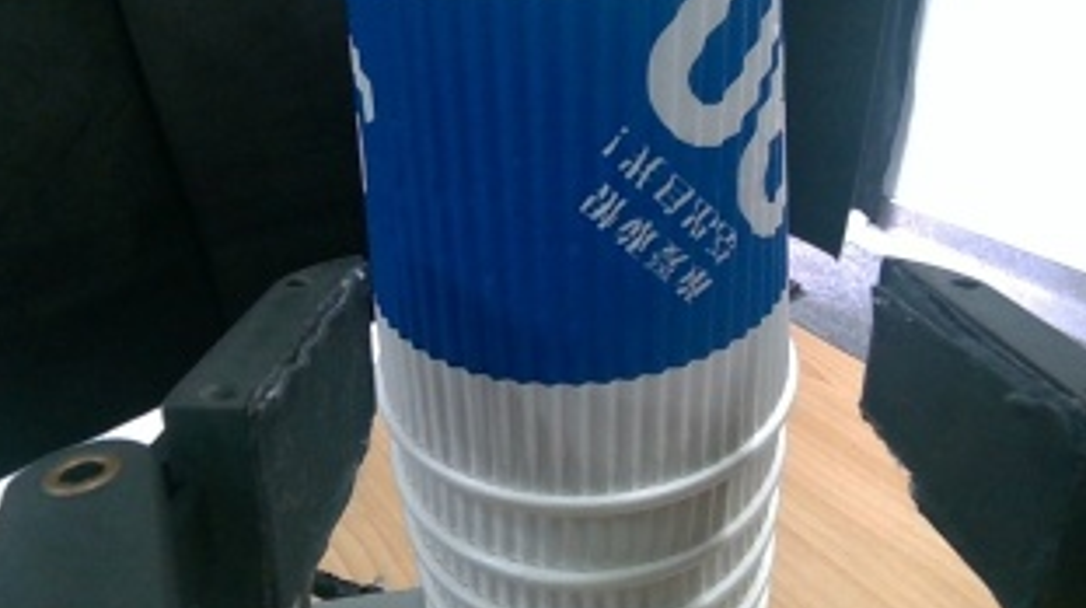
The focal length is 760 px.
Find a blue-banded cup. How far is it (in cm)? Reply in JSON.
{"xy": [567, 193], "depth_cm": 9.5}
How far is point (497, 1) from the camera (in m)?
0.09
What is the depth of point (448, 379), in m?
0.11
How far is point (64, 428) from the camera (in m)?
1.18
